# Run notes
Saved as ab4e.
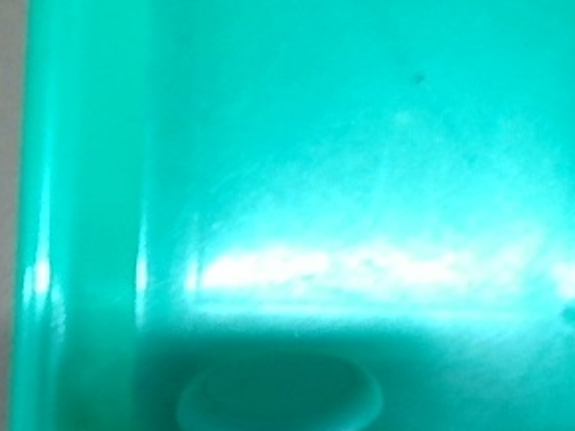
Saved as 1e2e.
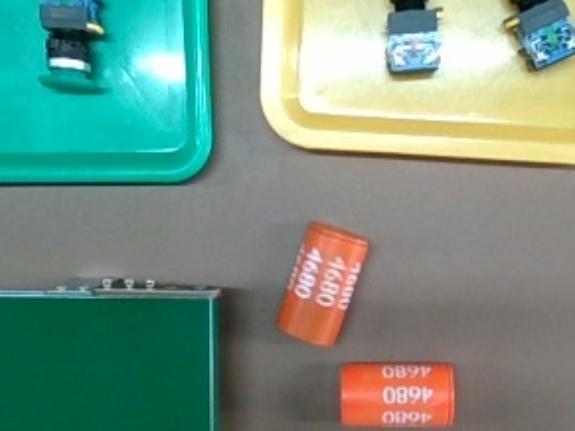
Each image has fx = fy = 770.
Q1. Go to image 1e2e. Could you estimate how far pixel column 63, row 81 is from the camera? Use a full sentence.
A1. From where the picture was taken, pixel column 63, row 81 is about 57.5 cm away.

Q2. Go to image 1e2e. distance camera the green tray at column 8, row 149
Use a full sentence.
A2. The scene depth at the green tray at column 8, row 149 is 58.3 cm.

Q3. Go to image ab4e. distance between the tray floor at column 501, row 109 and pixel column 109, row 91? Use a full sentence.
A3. Measured in 3D, the distance from the tray floor at column 501, row 109 to pixel column 109, row 91 is 9.5 cm.

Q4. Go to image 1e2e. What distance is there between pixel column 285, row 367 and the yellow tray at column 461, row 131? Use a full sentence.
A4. Taking depth into account, pixel column 285, row 367 and the yellow tray at column 461, row 131 are 21.6 cm apart.

